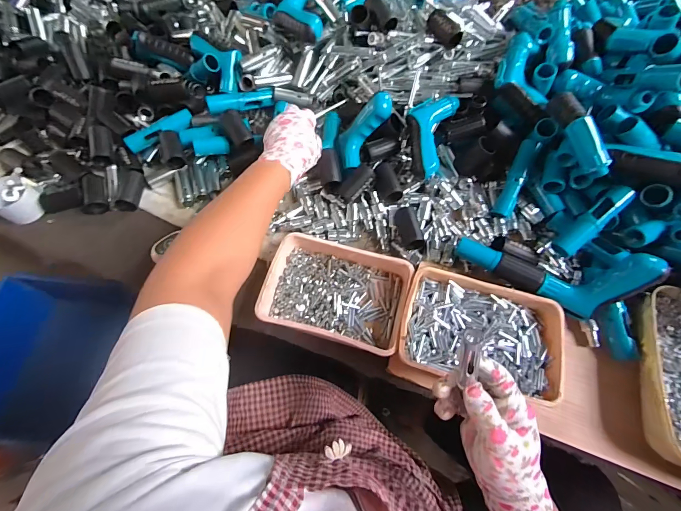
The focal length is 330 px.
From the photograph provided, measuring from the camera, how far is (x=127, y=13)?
2.333 feet

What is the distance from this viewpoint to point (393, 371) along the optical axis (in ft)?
1.53

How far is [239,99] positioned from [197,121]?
3.65 inches

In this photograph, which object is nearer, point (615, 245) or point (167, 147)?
point (615, 245)

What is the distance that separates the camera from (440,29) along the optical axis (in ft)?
1.84

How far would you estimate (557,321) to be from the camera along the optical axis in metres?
0.45

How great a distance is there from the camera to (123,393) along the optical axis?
24.2 cm

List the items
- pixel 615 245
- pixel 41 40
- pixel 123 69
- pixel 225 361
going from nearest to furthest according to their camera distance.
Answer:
pixel 225 361
pixel 615 245
pixel 123 69
pixel 41 40

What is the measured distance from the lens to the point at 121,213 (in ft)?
1.93

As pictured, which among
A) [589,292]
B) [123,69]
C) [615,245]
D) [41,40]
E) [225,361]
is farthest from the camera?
[41,40]

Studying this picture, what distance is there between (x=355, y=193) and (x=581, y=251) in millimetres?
367

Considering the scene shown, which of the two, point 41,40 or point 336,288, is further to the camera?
point 41,40

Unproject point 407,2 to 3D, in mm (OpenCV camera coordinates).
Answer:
(127, -481, 626)

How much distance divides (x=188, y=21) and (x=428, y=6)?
20.22 inches

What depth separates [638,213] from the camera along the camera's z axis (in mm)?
490

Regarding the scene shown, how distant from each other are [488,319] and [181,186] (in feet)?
1.78

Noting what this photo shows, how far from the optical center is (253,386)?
1.890 ft

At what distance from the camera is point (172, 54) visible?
63.5cm

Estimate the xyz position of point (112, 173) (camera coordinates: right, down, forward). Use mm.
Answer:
(-411, -148, 593)

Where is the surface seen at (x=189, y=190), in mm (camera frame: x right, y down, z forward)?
(-265, -114, 575)

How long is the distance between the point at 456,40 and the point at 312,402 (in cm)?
69.0

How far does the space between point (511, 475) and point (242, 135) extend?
58.1 centimetres

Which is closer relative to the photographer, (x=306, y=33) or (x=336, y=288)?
(x=336, y=288)
